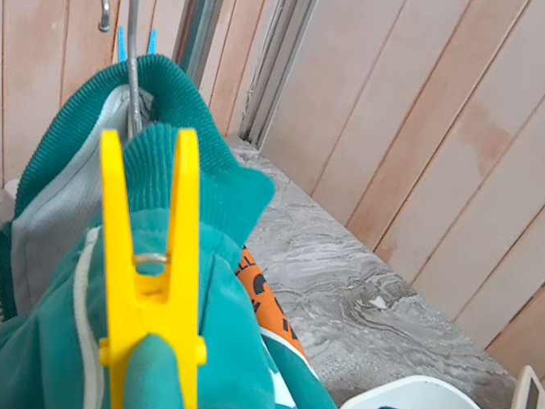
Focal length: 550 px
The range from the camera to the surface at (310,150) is 86 centimetres.
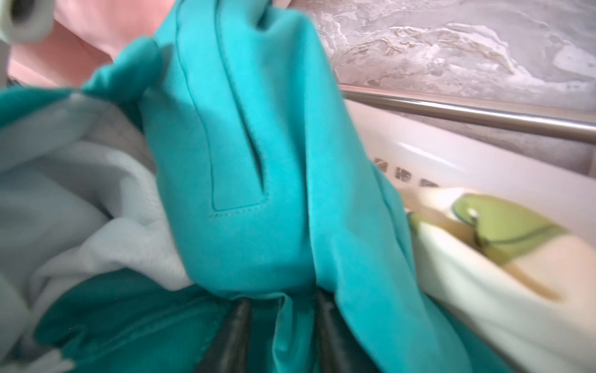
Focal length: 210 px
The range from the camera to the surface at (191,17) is 8 centimetres.
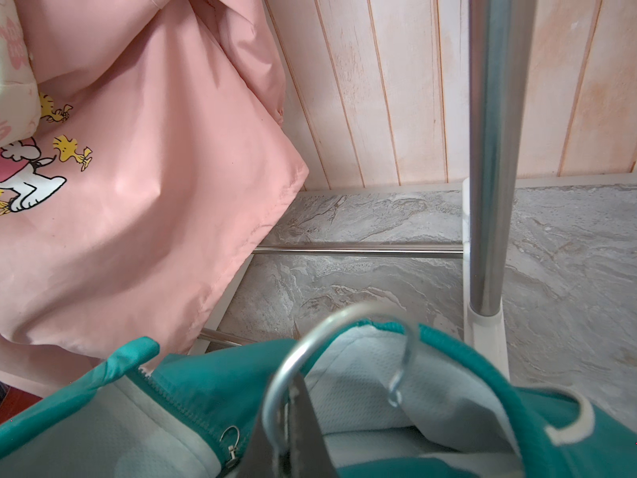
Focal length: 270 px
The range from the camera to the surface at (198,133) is 28 centimetres.
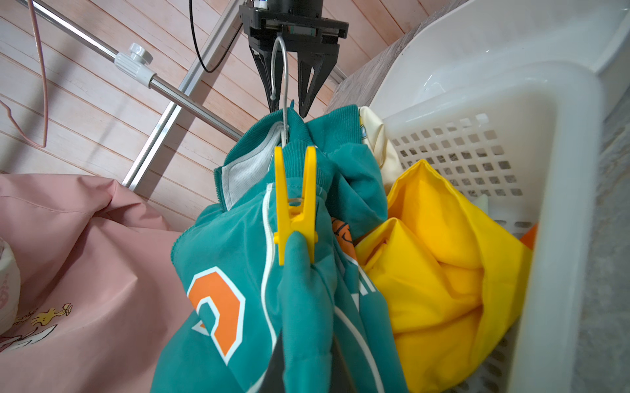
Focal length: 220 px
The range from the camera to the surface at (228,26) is 63 centimetres.
